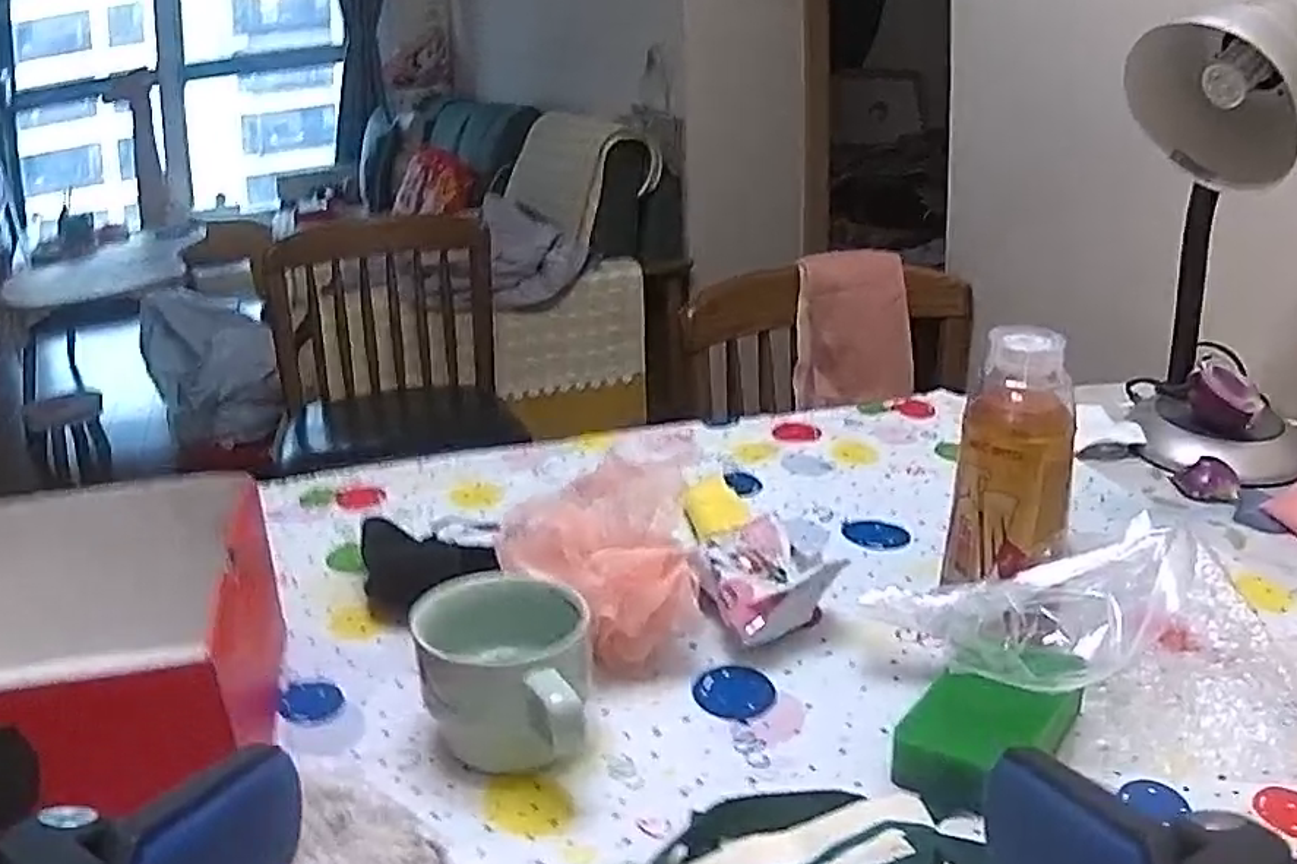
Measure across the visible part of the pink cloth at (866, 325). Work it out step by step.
True size: about 15.2 cm
Edge pixels: (797, 332), (909, 322)
Size in pixels = sqrt((909 - 797)^2 + (332 - 322)^2) = 112 px
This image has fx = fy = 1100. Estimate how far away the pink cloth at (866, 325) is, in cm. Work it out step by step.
Depth = focal length * true size / size in pixels = 1100 * 15.2 / 112 = 149.3 cm
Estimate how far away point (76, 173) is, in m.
4.434
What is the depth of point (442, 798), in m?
0.502
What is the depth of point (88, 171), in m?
4.450
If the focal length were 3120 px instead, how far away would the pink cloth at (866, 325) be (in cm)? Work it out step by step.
Depth = focal length * true size / size in pixels = 3120 * 15.2 / 112 = 423.4 cm
